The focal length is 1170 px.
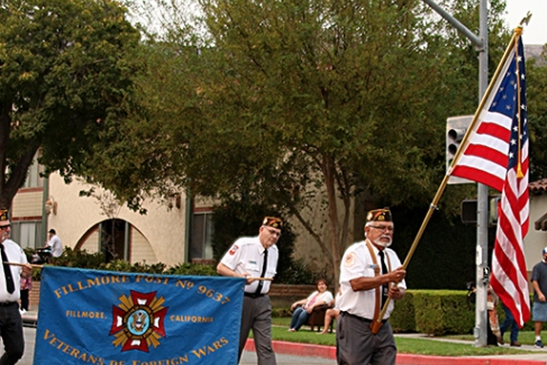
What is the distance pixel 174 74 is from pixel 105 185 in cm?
727

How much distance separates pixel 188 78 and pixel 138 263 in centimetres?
1387

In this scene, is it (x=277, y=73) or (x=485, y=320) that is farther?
(x=277, y=73)

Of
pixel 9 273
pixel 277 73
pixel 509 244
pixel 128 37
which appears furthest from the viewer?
pixel 128 37

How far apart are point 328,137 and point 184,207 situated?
15.9 meters

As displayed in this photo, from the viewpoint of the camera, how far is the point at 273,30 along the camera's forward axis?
89.7ft

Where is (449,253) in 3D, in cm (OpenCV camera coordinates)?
(553, 221, 3662)

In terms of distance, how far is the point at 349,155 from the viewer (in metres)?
28.4

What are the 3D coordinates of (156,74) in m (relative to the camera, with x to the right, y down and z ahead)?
(-3.00, -2.77, 30.50)

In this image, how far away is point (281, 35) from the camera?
89.7 feet

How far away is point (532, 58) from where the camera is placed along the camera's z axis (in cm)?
3653

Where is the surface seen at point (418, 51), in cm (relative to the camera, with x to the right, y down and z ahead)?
(360, -326, 2929)

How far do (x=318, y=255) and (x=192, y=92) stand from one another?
36.2ft

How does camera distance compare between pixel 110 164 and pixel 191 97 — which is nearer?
pixel 191 97

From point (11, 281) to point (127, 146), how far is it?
2422 centimetres

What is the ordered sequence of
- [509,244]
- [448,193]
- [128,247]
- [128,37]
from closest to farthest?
[509,244] → [448,193] → [128,37] → [128,247]

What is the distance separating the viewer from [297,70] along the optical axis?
2752 cm

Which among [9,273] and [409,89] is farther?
[409,89]

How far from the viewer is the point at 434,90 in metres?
29.0

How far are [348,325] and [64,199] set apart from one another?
1594 inches

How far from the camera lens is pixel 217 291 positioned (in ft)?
40.6

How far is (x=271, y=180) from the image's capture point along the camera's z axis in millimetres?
33697

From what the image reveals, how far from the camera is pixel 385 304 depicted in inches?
374
